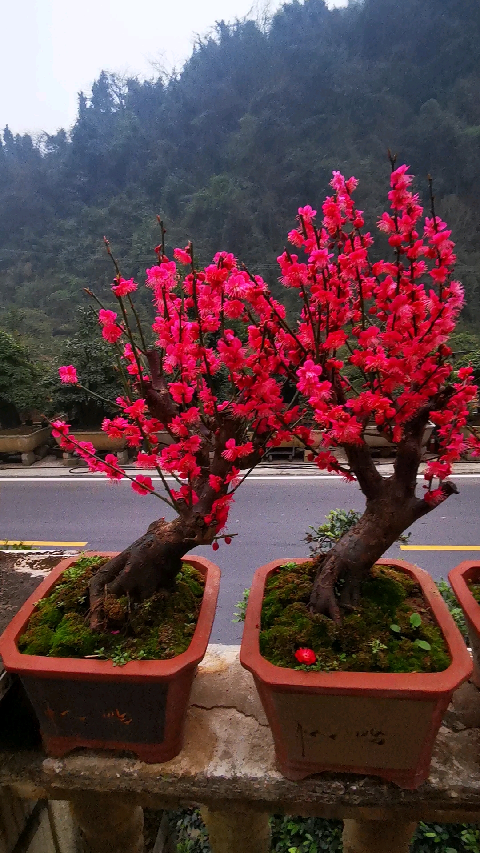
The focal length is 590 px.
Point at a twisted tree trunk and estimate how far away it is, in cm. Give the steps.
Pixel: (373, 521)
Edges: (326, 615), (428, 410)
Size in the image = √((428 - 326)² + (615 - 410)²) = 229 px
Actual size ≈ 31.8 cm
Distance = focal length × actual size / size in the image = 590 × 31.8 / 229 = 81.9 cm
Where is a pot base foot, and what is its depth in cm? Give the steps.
Pixel: (382, 774)
Edges: (278, 768), (427, 777)
Size in the image = √((427 - 278)² + (777 - 768)²) = 149 px
Actual size ≈ 18.5 cm
Distance = focal length × actual size / size in the image = 590 × 18.5 / 149 = 73.3 cm
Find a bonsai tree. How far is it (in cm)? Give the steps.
Pixel: (186, 408)
Edges: (149, 595), (220, 254)
Size in the image = √((220 - 149)² + (595 - 254)²) = 348 px
Actual size ≈ 46.4 cm
Distance = focal length × actual size / size in the image = 590 × 46.4 / 348 = 78.7 cm
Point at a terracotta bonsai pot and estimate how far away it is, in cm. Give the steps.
Pixel: (354, 703)
Edges: (257, 689), (443, 711)
Size in the image = √((443 - 257)² + (711 - 689)²) = 187 px
Actual size ≈ 22.6 cm
Distance = focal length × actual size / size in the image = 590 × 22.6 / 187 = 71.3 cm
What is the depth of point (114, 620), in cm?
79.1
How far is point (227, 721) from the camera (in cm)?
83.9
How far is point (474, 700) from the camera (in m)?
0.85
